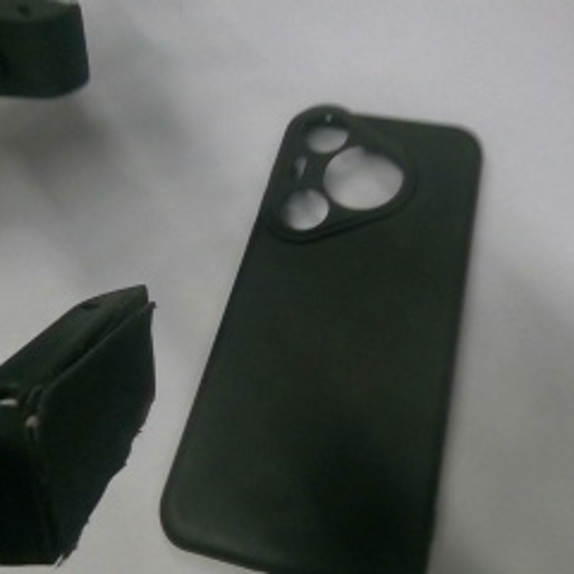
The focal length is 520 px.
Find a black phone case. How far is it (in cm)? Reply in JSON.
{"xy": [300, 496], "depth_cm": 14.6}
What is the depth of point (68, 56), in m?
0.117
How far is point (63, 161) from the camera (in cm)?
22.4
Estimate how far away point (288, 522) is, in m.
0.143
